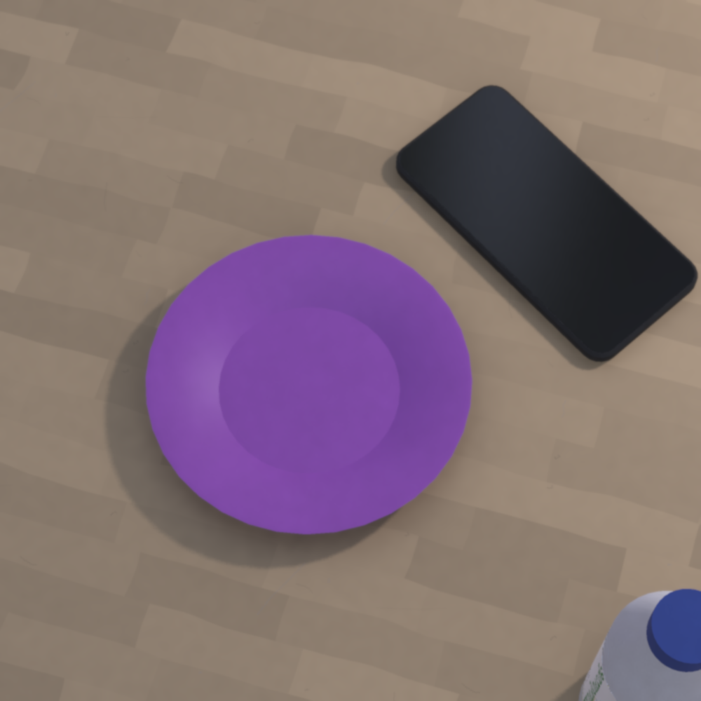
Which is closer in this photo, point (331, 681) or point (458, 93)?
point (331, 681)

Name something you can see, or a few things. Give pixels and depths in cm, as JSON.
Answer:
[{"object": "phone", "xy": [547, 222], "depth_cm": 92.2}]

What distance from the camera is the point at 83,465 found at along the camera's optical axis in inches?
34.40

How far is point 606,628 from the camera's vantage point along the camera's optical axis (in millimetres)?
842

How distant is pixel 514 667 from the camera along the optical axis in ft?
2.735

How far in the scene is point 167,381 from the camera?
0.878 meters

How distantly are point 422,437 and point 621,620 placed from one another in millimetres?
164

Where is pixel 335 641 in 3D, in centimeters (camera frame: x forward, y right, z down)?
(83.8, -0.7, 13.5)

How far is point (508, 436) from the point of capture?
2.892 ft

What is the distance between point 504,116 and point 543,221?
0.213ft

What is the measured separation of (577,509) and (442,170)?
0.192 m

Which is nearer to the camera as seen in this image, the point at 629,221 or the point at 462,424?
the point at 462,424

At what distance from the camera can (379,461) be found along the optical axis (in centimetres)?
86.7

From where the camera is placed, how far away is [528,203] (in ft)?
3.039

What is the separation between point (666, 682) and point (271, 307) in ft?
0.961

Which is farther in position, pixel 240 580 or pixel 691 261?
pixel 691 261

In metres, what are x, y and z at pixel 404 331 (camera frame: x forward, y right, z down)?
(0.894, 0.027, -0.009)

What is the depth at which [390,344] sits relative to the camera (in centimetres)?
89.6
